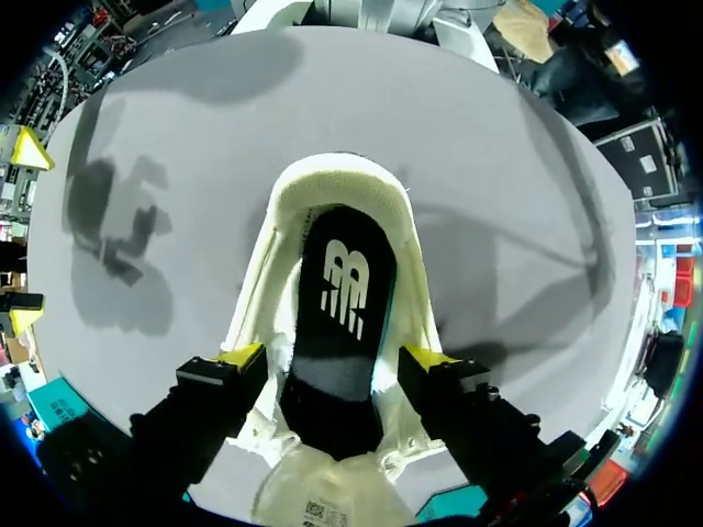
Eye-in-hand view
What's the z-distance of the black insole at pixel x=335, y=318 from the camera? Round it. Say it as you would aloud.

Fourteen centimetres

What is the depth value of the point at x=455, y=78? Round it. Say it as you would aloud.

Eighteen centimetres

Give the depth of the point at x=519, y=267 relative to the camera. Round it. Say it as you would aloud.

Nineteen centimetres

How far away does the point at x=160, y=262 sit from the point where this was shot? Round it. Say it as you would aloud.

Seventeen centimetres

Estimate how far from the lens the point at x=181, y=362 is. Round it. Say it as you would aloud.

Seventeen centimetres

